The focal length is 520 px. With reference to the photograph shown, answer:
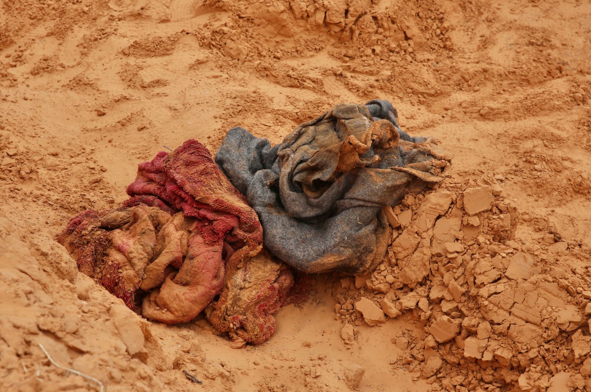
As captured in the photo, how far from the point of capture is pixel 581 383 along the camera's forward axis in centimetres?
233

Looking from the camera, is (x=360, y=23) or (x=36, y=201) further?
(x=360, y=23)

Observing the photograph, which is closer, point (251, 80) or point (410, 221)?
point (410, 221)

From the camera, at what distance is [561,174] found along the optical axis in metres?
3.81

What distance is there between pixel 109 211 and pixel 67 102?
195 centimetres

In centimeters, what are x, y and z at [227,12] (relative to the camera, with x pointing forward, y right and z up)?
(515, -67, 180)

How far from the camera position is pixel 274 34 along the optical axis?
5.16m

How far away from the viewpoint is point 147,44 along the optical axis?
16.5 feet

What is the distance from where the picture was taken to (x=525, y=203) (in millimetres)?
3563

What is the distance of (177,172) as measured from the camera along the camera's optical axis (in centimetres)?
314

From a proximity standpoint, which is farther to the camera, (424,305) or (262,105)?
(262,105)

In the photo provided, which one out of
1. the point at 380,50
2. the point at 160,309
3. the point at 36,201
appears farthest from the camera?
the point at 380,50

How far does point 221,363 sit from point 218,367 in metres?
0.09

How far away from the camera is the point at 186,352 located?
98.0 inches

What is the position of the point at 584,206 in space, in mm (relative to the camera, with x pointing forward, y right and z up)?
(3635, 1997, -70)

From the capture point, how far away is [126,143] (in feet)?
13.7

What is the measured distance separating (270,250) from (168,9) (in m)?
3.39

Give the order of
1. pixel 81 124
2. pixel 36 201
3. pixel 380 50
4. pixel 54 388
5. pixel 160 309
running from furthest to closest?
pixel 380 50 → pixel 81 124 → pixel 36 201 → pixel 160 309 → pixel 54 388

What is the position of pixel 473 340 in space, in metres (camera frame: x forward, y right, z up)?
(2.61, 0.88, -0.72)

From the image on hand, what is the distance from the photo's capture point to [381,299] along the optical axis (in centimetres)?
299

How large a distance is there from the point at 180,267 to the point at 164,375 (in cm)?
86

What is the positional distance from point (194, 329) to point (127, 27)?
357 cm

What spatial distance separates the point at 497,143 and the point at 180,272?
2.76 metres
